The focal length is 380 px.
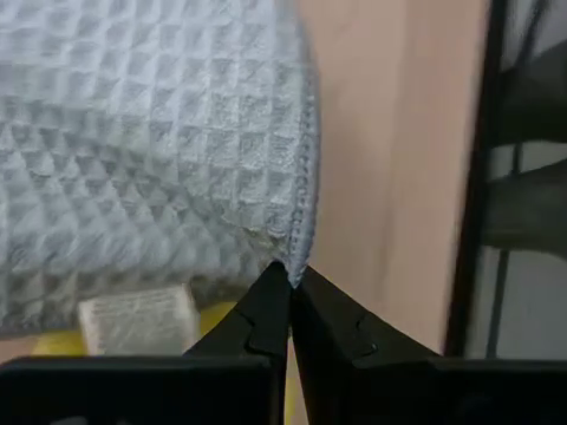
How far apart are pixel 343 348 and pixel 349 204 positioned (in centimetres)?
10.2

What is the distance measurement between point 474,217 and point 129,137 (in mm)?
173

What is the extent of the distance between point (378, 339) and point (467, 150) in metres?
0.160

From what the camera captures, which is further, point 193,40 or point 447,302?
point 447,302

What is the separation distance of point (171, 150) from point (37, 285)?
0.167 feet

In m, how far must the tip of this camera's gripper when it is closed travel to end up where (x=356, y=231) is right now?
0.060

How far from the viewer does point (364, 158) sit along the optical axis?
0.161 meters

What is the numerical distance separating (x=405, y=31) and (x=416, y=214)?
0.080 m

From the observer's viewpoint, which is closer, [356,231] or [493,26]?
[356,231]

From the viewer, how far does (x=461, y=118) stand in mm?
192

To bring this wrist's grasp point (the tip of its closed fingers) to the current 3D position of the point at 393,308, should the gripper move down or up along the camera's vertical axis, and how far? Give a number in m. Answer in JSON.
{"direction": "down", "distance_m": 0.024}

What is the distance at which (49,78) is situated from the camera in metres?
0.101

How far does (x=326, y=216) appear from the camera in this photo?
0.153 meters

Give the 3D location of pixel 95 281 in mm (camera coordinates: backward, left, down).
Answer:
(-100, 51, 19)

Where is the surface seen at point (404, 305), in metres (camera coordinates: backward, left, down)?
(-0.180, -0.056, 0.043)

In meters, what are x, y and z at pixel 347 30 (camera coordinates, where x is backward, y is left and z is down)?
(-0.153, -0.025, -0.072)

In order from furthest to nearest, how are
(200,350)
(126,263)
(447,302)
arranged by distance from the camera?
(447,302), (126,263), (200,350)

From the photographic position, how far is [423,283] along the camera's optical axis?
186 mm

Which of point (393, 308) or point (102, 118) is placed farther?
point (393, 308)

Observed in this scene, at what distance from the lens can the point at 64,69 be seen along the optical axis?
10.2cm

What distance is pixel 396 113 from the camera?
0.555 feet

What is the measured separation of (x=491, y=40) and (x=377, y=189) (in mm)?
107

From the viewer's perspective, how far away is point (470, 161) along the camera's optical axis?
0.649ft

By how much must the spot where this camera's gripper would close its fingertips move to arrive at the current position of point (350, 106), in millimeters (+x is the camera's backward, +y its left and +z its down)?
(-46, -23, -62)

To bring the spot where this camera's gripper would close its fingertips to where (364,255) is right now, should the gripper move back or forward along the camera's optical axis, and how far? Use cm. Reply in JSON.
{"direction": "forward", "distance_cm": 5.5}

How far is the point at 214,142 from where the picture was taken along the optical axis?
0.360ft

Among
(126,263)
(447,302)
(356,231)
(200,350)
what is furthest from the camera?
(447,302)
